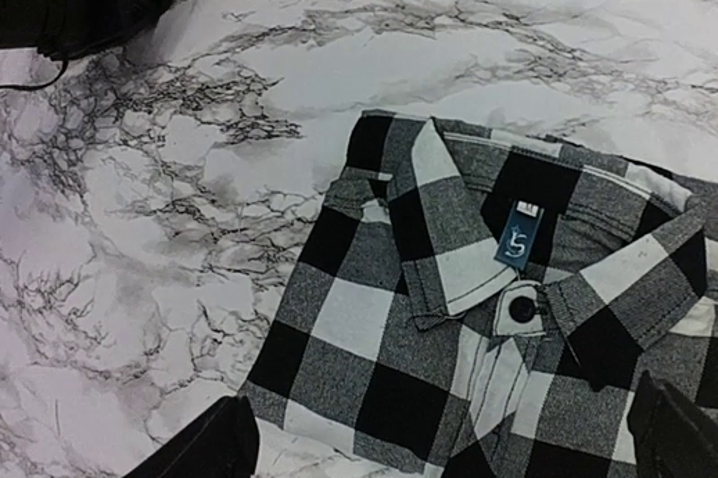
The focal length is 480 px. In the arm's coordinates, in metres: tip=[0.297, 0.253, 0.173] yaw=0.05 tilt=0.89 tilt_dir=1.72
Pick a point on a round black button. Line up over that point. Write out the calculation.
Round black button: at (523, 305)
Where the gripper would land: (464, 406)
Error right in the picture ≈ 0.029 m
Error up in the picture ≈ 0.047 m
Picture right, in the arm's axes = (cos(yaw), sin(yaw)) = (cos(0.05), sin(0.05)) = (0.999, 0.050)
Picture up, in the arm's axes = (-sin(yaw), cos(yaw)) = (-0.050, 0.999)
Move = error right × picture right + error up × picture up = 0.029 × (0.999, 0.050) + 0.047 × (-0.050, 0.999) = (0.027, 0.048) m
New position = tip + move = (0.297, 0.253) + (0.027, 0.048) = (0.324, 0.301) m
Length of the move = √(0.027² + 0.048²) = 0.055 m
Lined up already (within 0.02 m)? 0.055 ≥ 0.02, so no
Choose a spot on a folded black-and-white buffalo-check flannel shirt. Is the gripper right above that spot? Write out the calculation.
Folded black-and-white buffalo-check flannel shirt: at (455, 329)
Where the gripper would land: (464, 406)
Error right in the picture ≈ -0.004 m
Error up in the picture ≈ 0.038 m
Picture right, in the arm's axes = (cos(yaw), sin(yaw)) = (cos(0.05), sin(0.05)) = (0.999, 0.050)
Picture up, in the arm's axes = (-sin(yaw), cos(yaw)) = (-0.050, 0.999)
Move = error right × picture right + error up × picture up = -0.004 × (0.999, 0.050) + 0.038 × (-0.050, 0.999) = (-0.006, 0.038) m
New position = tip + move = (0.297, 0.253) + (-0.006, 0.038) = (0.291, 0.291) m
Length of the move = √((-0.006)² + 0.038²) = 0.038 m
Lined up (within 0.02 m)? 0.038 ≥ 0.02, so no
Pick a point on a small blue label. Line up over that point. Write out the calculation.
Small blue label: at (520, 237)
Where the gripper would land: (464, 406)
Error right in the picture ≈ 0.030 m
Error up in the picture ≈ 0.080 m
Picture right, in the arm's axes = (cos(yaw), sin(yaw)) = (cos(0.05), sin(0.05)) = (0.999, 0.050)
Picture up, in the arm's axes = (-sin(yaw), cos(yaw)) = (-0.050, 0.999)
Move = error right × picture right + error up × picture up = 0.030 × (0.999, 0.050) + 0.080 × (-0.050, 0.999) = (0.026, 0.081) m
New position = tip + move = (0.297, 0.253) + (0.026, 0.081) = (0.323, 0.334) m
Length of the move = √(0.026² + 0.081²) = 0.085 m
Lined up already (within 0.02 m)? 0.085 ≥ 0.02, so no
